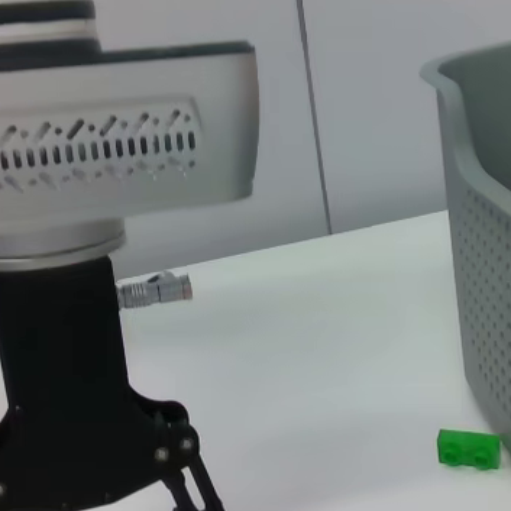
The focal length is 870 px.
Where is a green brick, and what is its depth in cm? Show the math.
Position in the image: (468, 449)
Edge pixels: (437, 446), (499, 453)
Size in pixels = sqrt((499 - 437)^2 + (453 - 446)^2) = 62 px
Actual size ≈ 3.1 cm
Distance = focal length * actual size / size in pixels = 870 * 3.1 / 62 = 43.5 cm
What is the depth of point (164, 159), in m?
0.29
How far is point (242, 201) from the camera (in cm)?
77.4
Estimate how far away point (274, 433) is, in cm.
51.0
